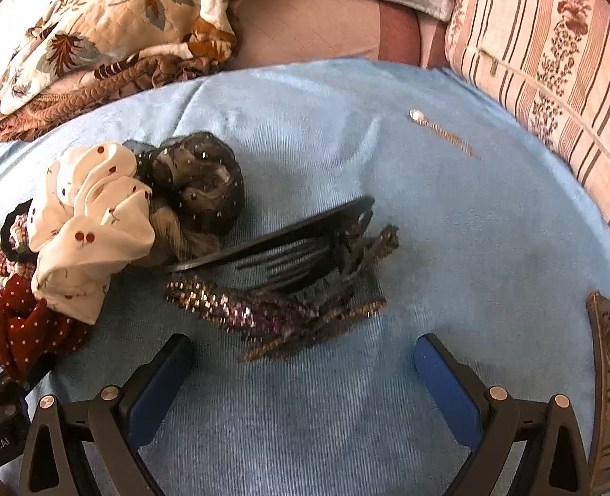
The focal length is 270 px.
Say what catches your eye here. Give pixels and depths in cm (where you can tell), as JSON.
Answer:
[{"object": "sequined hair clip", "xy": [239, 306], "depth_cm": 8.8}, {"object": "small pendant chain", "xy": [438, 131]}, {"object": "black comb clip", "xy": [282, 242], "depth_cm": 9.4}, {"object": "striped pillow", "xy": [568, 68]}]

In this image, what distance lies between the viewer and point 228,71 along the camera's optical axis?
34.3cm

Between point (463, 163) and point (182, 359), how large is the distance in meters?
0.243

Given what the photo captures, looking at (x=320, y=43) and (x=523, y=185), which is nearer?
(x=523, y=185)

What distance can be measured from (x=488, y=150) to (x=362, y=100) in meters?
0.144

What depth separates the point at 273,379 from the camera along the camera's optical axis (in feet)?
0.316

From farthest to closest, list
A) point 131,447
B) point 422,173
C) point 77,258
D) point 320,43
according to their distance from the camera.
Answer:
point 320,43, point 422,173, point 77,258, point 131,447

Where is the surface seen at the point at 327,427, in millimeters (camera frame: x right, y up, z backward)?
(9, -68, -84)

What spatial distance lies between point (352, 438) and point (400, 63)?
0.542 meters

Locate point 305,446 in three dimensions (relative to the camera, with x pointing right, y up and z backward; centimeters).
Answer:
(0.0, -7.5, -8.0)

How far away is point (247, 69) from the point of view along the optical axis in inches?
13.53

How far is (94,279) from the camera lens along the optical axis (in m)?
0.080

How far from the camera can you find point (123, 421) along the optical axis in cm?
5.0

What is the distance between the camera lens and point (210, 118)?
22.3cm

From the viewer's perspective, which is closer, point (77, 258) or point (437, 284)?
point (77, 258)

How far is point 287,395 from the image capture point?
92mm

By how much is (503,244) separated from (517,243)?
1.7cm

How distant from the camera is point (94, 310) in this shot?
0.280ft
